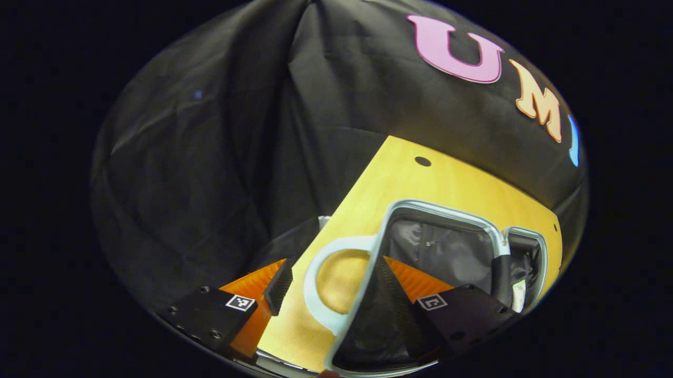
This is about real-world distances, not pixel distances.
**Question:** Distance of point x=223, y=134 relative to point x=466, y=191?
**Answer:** About 70.2 cm apart.

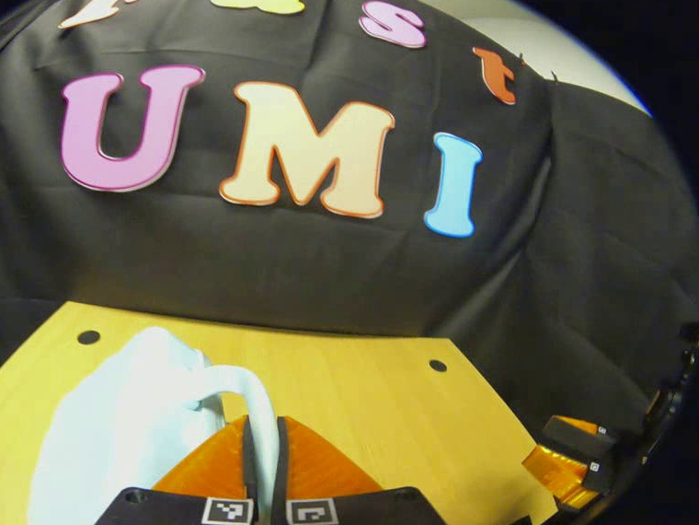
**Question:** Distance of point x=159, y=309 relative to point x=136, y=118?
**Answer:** About 48.6 cm apart.

